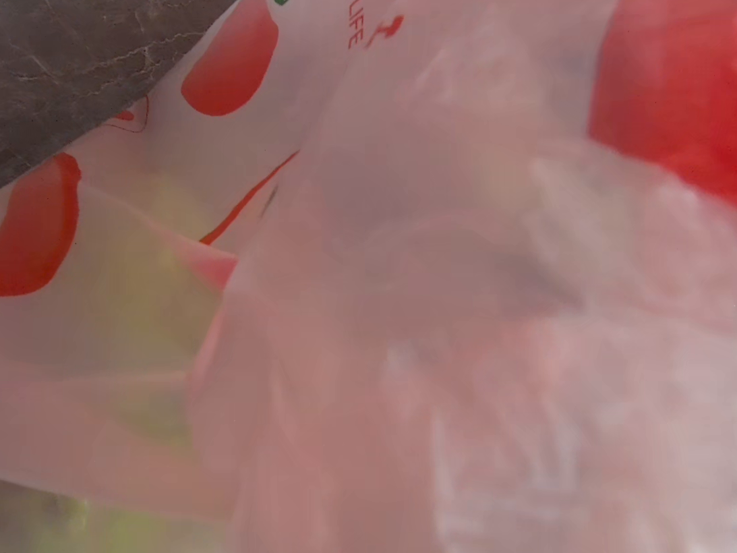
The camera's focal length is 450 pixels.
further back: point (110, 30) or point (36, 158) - Point (110, 30).
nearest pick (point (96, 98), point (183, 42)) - Point (96, 98).
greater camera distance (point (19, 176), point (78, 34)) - Point (78, 34).
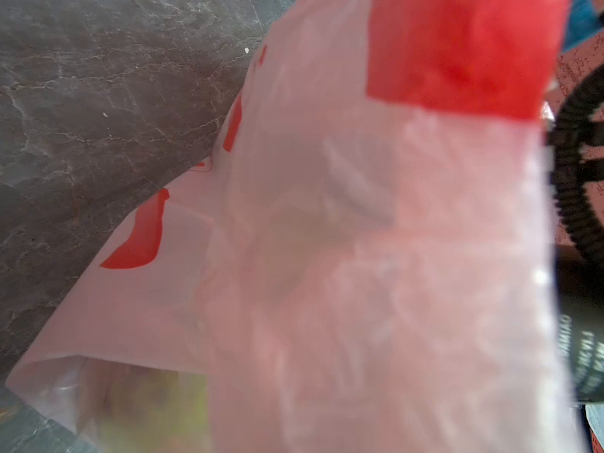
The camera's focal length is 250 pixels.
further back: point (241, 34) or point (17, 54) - Point (241, 34).
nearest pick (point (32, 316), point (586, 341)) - Point (586, 341).
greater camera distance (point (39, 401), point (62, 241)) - Point (62, 241).
